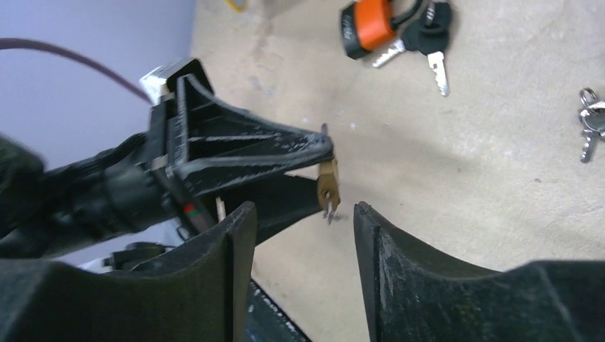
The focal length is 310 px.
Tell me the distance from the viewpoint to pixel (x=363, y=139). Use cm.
28.0 cm.

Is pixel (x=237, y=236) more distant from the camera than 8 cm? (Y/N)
Y.

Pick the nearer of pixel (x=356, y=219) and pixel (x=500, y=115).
Pixel (x=356, y=219).

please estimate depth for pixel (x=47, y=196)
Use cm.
17.9 cm.

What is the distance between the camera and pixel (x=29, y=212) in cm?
16.9 cm.

